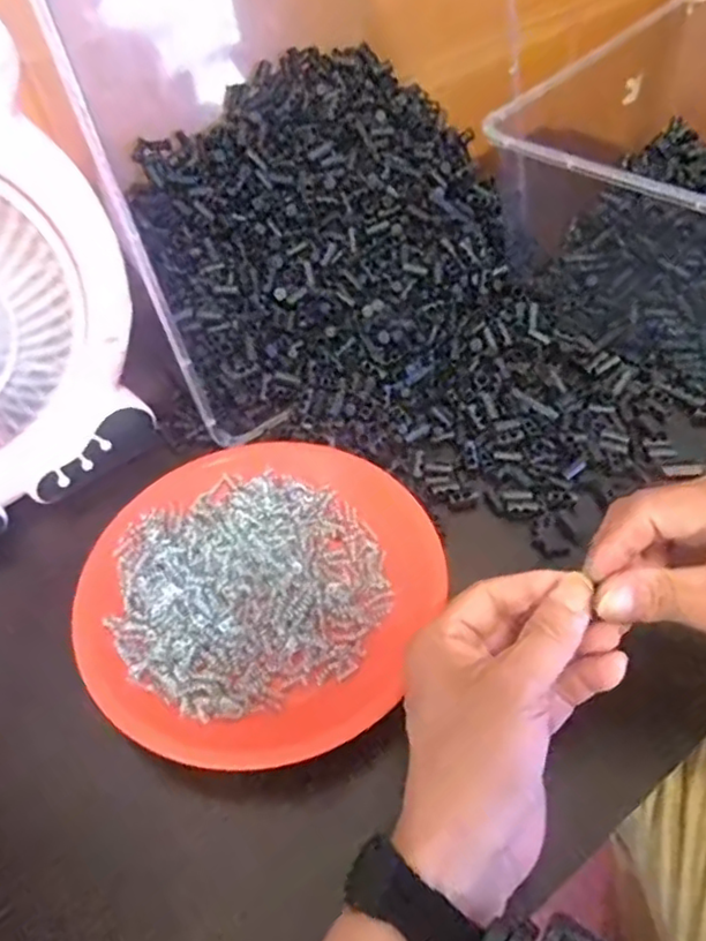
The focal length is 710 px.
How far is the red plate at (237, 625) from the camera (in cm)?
40.1
